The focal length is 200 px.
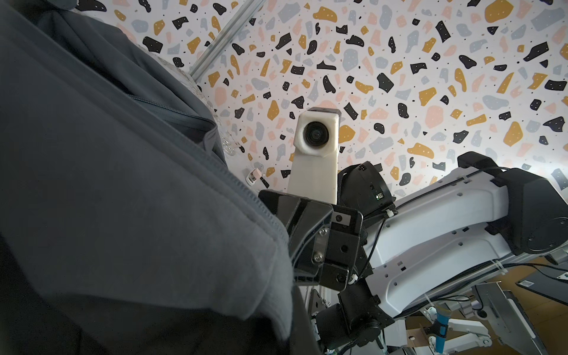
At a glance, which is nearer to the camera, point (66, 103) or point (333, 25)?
point (66, 103)

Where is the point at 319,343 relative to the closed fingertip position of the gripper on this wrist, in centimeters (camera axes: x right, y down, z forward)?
(7.7, 23.3, 29.3)

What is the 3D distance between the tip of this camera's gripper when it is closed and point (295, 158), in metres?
0.119

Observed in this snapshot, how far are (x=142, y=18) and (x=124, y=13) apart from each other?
40 mm

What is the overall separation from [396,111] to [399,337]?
0.711 meters

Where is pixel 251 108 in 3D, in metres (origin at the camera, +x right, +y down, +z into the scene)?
(-0.103, -0.265, 0.717)

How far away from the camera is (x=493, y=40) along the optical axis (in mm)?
570

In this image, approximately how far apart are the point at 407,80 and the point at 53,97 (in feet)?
2.570

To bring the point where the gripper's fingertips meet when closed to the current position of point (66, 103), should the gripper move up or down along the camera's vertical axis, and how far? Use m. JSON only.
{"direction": "up", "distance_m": 0.075}

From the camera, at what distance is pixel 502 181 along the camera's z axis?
233 mm

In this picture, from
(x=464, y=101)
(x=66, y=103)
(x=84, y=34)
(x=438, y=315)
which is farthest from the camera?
(x=438, y=315)

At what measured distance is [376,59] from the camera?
629mm

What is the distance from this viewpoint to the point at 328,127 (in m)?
0.158

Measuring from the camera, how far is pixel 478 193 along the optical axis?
0.787 ft

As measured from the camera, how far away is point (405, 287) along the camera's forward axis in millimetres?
322

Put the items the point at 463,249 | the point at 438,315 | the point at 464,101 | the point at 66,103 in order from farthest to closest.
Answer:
the point at 438,315
the point at 464,101
the point at 463,249
the point at 66,103

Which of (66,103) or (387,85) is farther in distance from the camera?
(387,85)

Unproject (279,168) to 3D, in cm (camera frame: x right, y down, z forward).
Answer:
(-0.2, -6.3, 72.5)

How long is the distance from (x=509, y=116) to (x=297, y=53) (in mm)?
654

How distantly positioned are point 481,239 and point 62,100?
414 mm

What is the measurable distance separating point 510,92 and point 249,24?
819mm

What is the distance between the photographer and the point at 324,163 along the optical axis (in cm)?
18.0

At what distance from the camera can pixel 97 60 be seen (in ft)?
0.792

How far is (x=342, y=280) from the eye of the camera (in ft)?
0.572

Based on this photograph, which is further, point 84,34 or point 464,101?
point 464,101

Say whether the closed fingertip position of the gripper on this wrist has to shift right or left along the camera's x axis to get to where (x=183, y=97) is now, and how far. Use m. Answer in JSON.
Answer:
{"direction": "left", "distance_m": 0.146}

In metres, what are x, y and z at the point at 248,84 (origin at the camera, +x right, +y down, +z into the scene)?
(-0.115, -0.343, 0.708)
